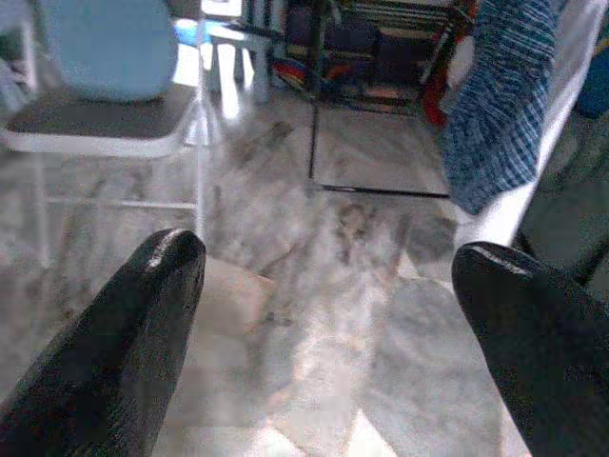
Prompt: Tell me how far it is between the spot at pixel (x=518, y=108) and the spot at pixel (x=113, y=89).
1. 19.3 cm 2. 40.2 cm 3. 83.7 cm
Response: 3

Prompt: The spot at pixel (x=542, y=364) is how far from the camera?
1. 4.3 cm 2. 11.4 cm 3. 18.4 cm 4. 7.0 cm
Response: 4

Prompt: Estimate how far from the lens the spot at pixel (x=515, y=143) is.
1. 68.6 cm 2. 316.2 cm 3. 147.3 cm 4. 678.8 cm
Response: 1

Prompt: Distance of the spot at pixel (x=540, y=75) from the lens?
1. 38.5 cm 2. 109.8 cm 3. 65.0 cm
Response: 3

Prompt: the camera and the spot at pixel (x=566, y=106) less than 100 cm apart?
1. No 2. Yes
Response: 2

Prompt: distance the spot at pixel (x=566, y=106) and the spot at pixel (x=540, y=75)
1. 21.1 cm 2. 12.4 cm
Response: 2

